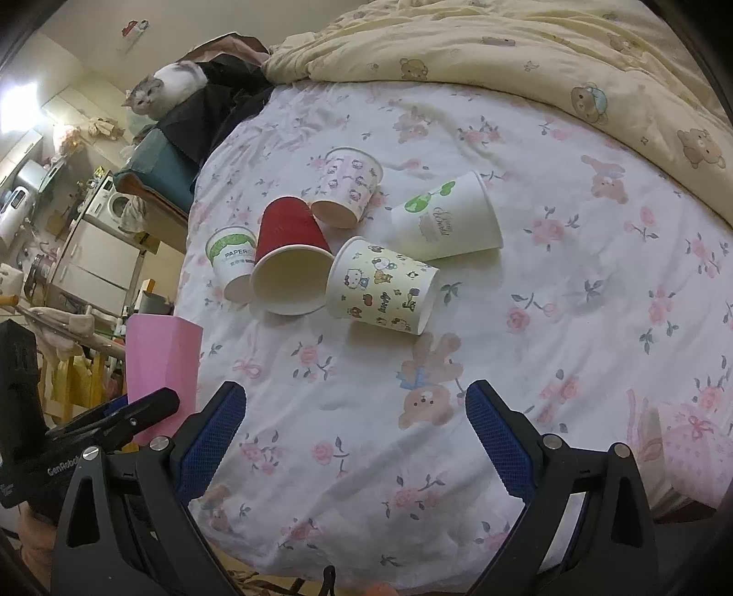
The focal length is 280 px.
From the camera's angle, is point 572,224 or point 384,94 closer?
point 572,224

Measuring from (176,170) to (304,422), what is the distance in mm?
644

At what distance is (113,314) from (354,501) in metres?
2.630

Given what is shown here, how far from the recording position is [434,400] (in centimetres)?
19.7

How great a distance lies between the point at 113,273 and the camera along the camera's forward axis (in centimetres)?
183.4

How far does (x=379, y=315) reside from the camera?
20.3cm

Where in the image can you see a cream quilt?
[550,49]

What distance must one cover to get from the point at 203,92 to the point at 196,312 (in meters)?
0.825

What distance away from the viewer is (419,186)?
29.2cm

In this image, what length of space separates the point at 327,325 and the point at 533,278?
19.4 cm

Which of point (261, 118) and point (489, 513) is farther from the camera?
point (261, 118)

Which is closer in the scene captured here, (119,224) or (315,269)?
(315,269)

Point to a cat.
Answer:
(164, 90)

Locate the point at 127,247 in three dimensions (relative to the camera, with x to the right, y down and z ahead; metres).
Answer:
(-2.187, -0.553, 2.003)

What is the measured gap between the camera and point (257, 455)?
0.792 feet

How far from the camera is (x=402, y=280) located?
0.630ft

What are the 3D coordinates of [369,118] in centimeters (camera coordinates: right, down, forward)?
(2.3, -30.4, 38.8)

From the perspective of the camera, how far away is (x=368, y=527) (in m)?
0.166

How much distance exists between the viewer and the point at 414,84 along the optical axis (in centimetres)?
36.2
